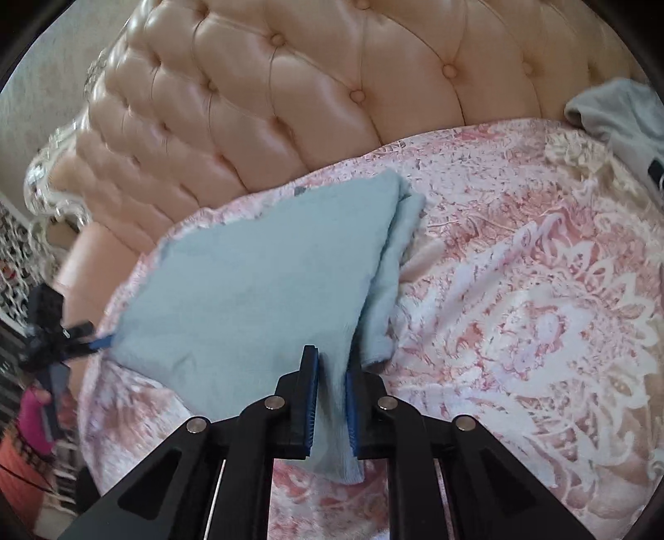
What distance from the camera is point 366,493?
8.6 centimetres

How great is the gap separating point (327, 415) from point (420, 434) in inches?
1.98

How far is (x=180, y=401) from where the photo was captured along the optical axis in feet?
0.60

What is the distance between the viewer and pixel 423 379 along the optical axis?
0.339ft

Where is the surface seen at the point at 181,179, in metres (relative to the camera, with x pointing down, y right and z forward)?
(-0.211, -0.294, 0.420)

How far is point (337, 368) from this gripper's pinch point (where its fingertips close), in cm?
1.7

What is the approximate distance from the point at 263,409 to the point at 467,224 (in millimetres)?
149

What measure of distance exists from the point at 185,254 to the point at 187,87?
27.4cm

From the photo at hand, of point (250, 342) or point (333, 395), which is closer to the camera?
point (333, 395)

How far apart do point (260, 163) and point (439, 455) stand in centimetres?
42.7

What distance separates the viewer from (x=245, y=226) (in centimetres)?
26.4

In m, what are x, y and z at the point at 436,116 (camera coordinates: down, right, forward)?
(-0.225, 0.144, 0.265)

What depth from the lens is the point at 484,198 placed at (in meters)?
0.15

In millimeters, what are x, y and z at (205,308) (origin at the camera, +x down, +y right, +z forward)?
(22, -111, 212)

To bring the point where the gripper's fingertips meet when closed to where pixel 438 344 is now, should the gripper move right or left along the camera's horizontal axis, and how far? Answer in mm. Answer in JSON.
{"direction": "right", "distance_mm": 50}

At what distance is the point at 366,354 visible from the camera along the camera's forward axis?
0.12 meters

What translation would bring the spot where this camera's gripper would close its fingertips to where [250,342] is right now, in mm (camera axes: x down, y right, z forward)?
(2, -54, 35)

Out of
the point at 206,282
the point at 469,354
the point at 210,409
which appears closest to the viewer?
the point at 469,354

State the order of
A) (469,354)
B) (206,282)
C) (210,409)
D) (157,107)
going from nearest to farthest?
1. (469,354)
2. (210,409)
3. (206,282)
4. (157,107)

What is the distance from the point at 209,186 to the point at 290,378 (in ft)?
1.50

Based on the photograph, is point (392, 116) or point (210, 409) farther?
point (392, 116)

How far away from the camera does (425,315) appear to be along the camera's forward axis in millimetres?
119

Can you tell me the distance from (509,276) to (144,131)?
0.58m

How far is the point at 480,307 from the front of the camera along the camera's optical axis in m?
0.11

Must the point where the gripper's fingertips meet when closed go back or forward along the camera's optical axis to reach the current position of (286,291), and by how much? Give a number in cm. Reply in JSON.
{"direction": "forward", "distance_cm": 4.2}

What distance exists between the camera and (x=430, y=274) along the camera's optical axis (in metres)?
0.13

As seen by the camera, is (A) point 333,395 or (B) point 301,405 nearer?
(B) point 301,405
